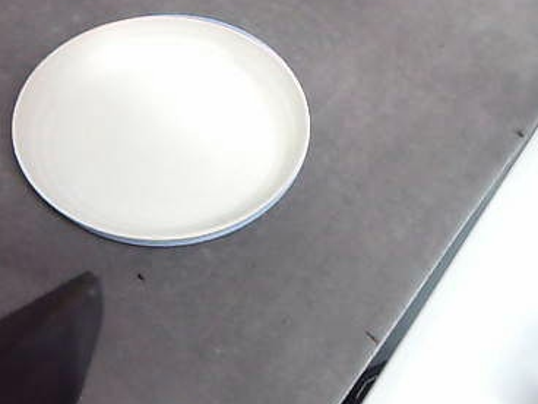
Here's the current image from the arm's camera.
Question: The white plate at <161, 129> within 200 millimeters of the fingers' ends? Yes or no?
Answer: No

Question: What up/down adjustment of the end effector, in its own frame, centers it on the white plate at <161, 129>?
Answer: Down 106 millimeters

